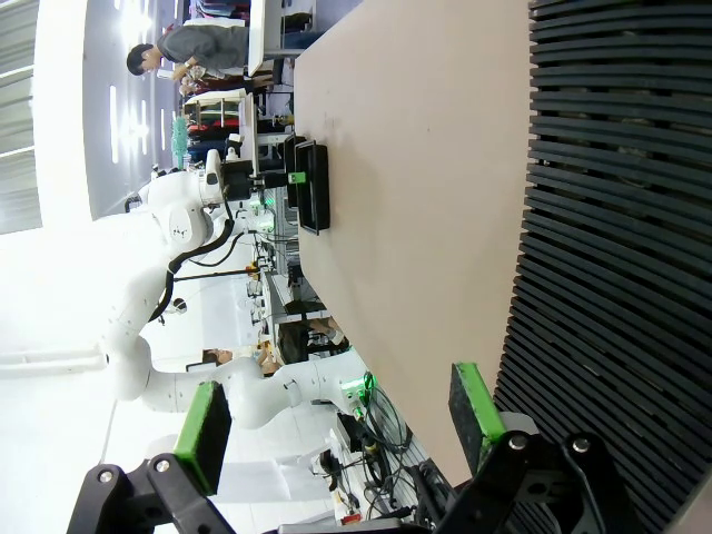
the long black ribbed rack located at 623,223 depth from viewpoint:
7.1in.
closer: the spot at pixel 144,272 or the spot at pixel 363,92:
The spot at pixel 363,92.
distance from the long black ribbed rack located at 623,223 to the spot at pixel 312,490:
47.5in.
